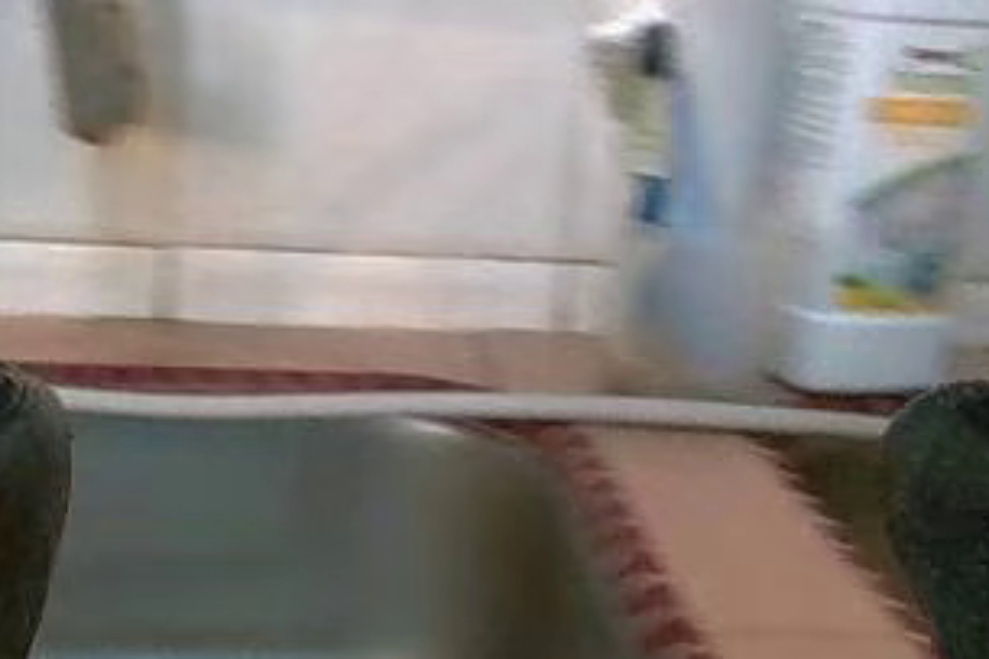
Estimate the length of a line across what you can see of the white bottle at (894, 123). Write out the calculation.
Physical size ≈ 7.5 cm
Edges: (793, 103), (977, 140)
Size in pixels = √((977 - 793)² + (140 - 103)²) = 188 px
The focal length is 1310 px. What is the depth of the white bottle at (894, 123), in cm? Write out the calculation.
Distance from the camera = focal length × physical size / size in pixels = 1310 × 7.5 / 188 = 52.3 cm
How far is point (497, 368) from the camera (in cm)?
58.6
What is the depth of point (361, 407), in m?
0.55
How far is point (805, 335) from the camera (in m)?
0.56
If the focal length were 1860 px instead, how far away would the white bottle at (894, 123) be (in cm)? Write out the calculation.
Distance from the camera = focal length × physical size / size in pixels = 1860 × 7.5 / 188 = 74.2 cm
